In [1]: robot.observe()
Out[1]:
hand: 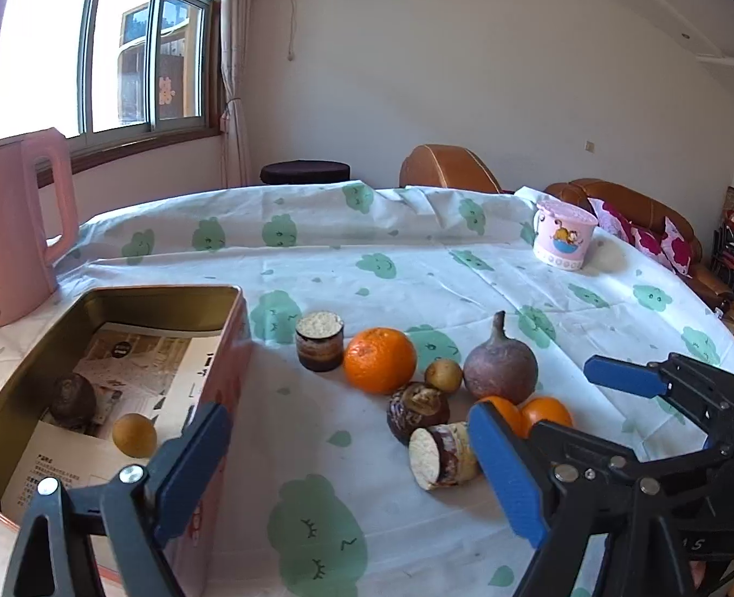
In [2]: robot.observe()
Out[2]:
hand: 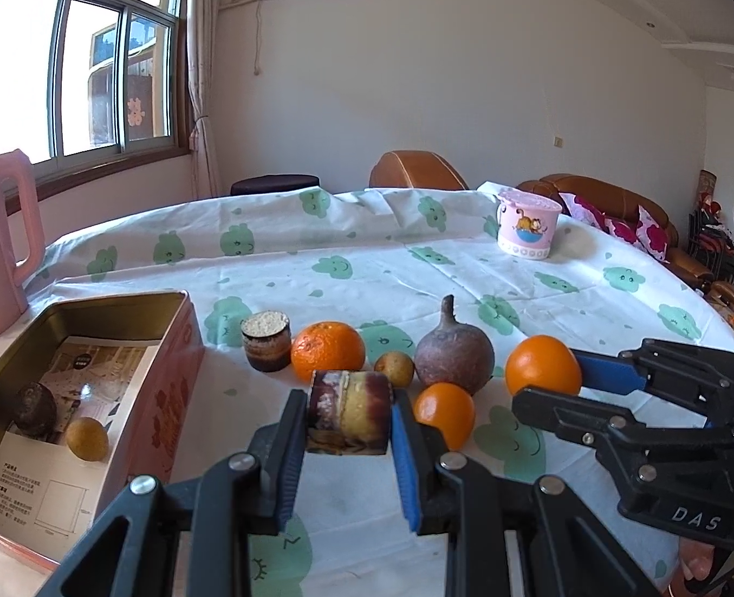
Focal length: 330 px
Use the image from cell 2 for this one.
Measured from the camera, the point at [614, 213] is 88.9 in away.
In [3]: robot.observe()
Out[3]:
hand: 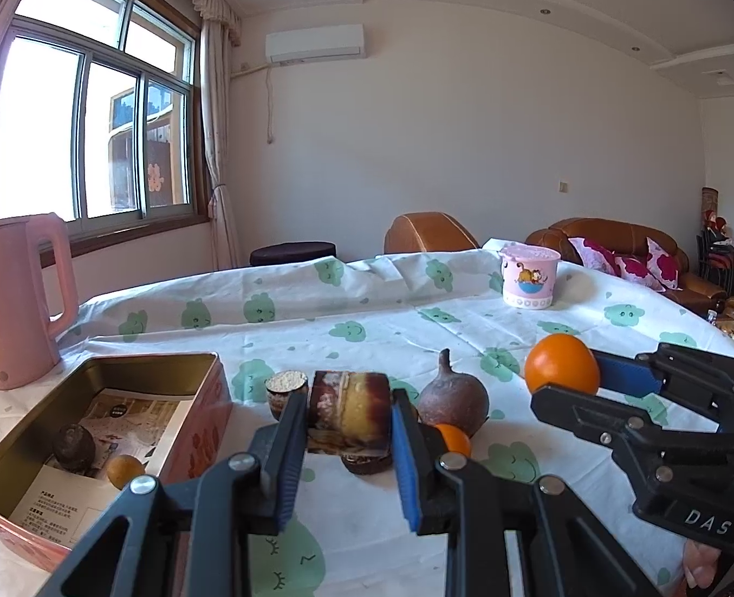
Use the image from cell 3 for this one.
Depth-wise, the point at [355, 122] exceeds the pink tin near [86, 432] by 86.1 in.
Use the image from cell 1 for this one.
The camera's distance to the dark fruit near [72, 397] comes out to 5.5 in.
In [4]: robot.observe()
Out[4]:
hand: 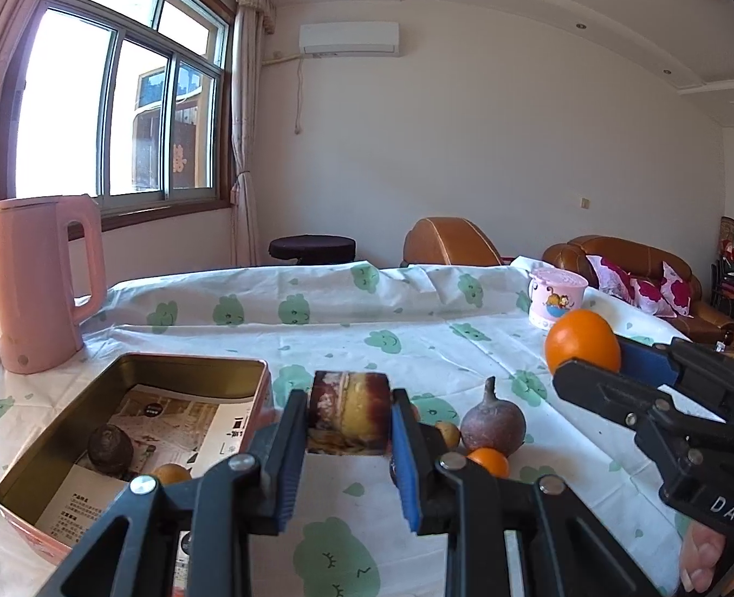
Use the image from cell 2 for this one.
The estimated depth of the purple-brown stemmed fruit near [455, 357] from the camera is 7.0 in.
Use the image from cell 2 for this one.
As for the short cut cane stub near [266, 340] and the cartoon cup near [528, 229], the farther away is the cartoon cup.
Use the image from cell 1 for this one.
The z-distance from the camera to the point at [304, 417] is 7.3 in.
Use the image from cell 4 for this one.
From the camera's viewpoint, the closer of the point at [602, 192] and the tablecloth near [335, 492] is the tablecloth near [335, 492].
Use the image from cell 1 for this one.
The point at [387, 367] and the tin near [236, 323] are 3.8 in apart.
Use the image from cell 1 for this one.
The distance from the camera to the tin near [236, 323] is 7.8 in.
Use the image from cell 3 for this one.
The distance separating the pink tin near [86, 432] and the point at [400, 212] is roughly 101.1 in.
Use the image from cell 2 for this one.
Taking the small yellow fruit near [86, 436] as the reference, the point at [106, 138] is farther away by 42.2 in.
